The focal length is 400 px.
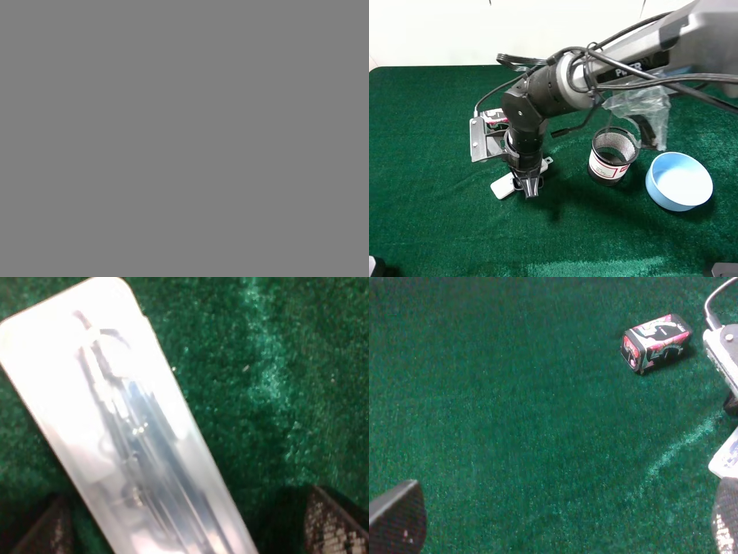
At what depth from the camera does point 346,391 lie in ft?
0.411

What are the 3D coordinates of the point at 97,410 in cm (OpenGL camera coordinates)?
(-2.3, 0.1, -10.5)

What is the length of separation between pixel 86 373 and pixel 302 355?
6.3 cm

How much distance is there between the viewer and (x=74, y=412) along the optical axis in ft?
0.343

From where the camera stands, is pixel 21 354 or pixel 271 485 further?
pixel 271 485

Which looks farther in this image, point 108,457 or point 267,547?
point 267,547

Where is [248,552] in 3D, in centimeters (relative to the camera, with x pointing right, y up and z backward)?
(1.9, -4.1, -12.2)

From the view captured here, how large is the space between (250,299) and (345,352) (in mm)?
33

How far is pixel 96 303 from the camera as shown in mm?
100

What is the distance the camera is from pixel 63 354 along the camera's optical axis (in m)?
0.101

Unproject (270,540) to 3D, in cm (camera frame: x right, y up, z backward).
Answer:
(2.8, -4.1, -13.3)

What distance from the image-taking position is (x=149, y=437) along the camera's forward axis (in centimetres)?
10.9

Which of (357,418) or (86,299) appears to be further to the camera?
(357,418)

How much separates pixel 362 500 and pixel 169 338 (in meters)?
0.082

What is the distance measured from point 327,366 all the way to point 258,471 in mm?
38

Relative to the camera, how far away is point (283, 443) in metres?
0.126

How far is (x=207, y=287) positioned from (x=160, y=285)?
0.042 ft

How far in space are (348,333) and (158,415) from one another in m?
0.062

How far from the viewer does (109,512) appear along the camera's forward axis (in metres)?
0.112

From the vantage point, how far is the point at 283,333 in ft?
0.388

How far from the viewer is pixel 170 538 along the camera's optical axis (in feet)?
0.381
